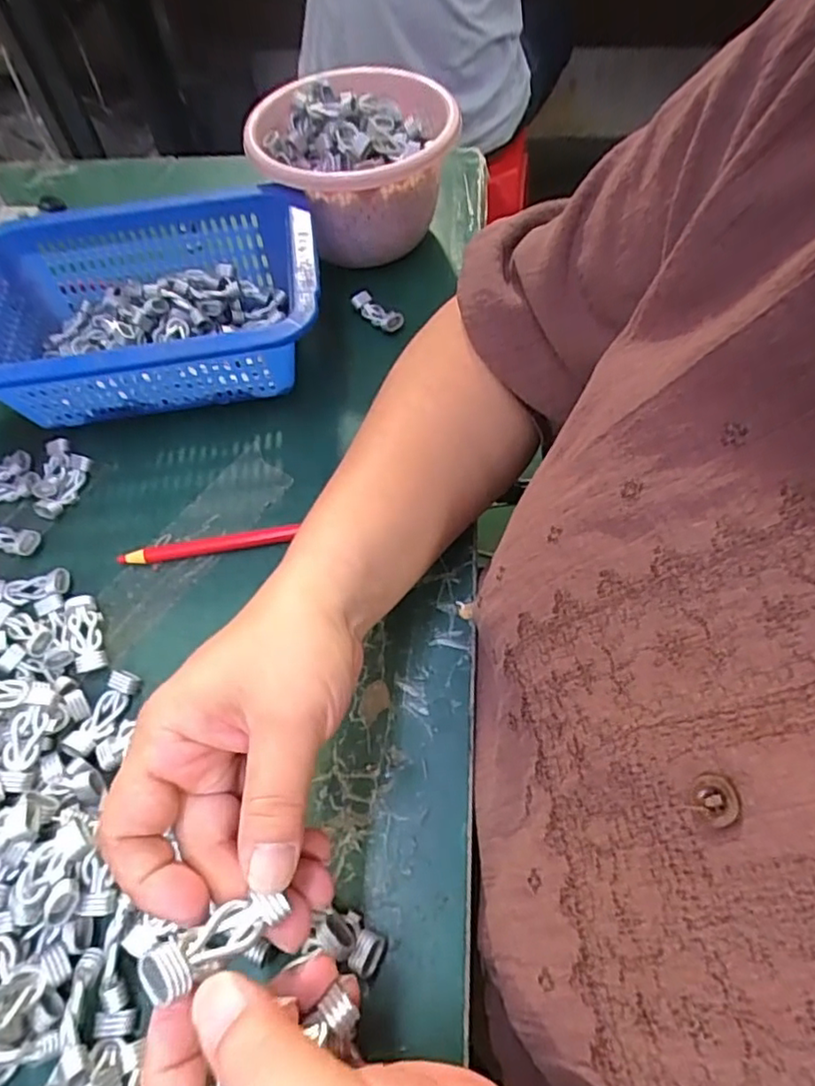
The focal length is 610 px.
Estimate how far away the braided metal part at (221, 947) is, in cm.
18.3
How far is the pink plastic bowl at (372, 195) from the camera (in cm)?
45.5
